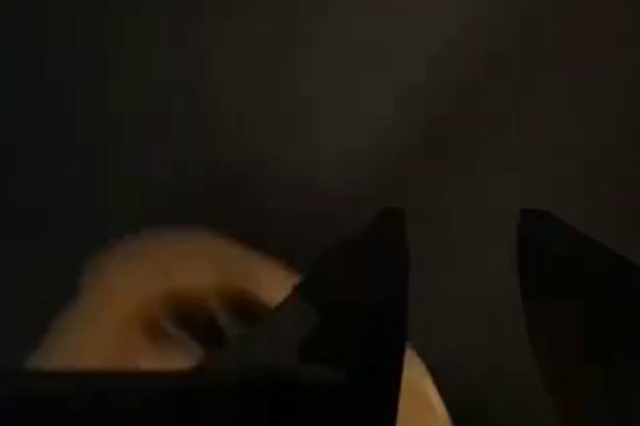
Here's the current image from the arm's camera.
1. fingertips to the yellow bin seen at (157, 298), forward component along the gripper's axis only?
about 2.3 inches
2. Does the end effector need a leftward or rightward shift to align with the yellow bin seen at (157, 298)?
left
